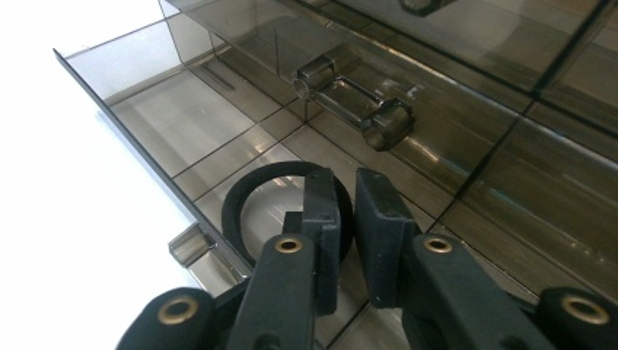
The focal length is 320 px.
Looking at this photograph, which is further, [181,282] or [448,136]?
[181,282]

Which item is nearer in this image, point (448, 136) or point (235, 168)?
point (448, 136)

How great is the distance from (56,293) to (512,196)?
13.9 centimetres

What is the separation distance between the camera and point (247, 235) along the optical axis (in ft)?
0.377

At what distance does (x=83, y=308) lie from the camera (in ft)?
0.331

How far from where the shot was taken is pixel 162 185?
0.127 metres

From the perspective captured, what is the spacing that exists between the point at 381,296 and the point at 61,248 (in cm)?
11.4

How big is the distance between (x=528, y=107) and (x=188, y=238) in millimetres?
91

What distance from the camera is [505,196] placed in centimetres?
7.8

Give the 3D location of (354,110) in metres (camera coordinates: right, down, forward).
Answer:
(0.012, -0.017, 0.085)

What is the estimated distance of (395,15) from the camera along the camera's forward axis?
0.070m

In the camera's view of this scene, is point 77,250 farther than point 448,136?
Yes

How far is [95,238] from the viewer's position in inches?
4.53

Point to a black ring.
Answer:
(238,203)

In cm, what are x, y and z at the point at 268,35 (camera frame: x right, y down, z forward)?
(-1.3, -4.7, 10.6)

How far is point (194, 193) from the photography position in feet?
0.409

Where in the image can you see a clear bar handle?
[353,99]

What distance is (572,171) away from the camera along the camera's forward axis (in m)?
0.062
